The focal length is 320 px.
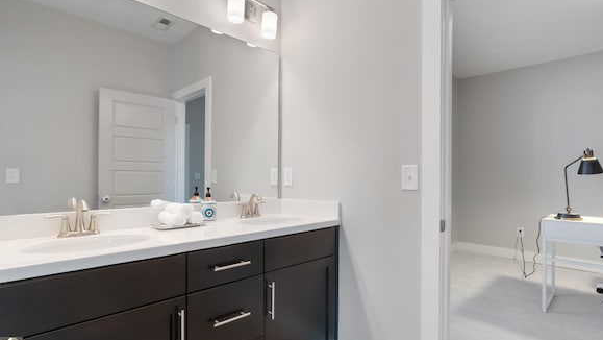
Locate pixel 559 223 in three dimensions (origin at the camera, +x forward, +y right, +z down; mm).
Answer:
(2634, 2128, 442)

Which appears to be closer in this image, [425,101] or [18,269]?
[18,269]

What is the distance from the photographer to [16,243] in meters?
1.20

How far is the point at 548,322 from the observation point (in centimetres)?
242

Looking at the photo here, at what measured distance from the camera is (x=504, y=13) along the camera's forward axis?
2.79m

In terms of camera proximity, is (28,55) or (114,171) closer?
(28,55)

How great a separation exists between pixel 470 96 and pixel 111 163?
4781 mm

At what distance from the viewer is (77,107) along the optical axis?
1460 mm

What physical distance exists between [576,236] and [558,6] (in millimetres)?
1907

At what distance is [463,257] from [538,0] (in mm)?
3174

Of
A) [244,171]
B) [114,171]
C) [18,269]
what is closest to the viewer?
[18,269]

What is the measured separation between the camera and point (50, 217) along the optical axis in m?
1.33

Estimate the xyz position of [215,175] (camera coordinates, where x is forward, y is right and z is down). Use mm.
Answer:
(1997, -545, 36)

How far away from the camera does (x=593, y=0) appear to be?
259cm

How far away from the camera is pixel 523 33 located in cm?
323

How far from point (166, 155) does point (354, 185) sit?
3.54ft

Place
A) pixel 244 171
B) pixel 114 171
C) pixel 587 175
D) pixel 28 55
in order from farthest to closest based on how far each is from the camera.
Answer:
pixel 587 175
pixel 244 171
pixel 114 171
pixel 28 55

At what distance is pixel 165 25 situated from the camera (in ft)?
5.72

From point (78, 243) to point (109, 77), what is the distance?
802mm

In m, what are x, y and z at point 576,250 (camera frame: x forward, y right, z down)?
(3.87, 3.32, 0.98)

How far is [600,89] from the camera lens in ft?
12.1

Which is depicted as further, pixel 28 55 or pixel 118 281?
pixel 28 55

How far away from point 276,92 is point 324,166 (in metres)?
0.67
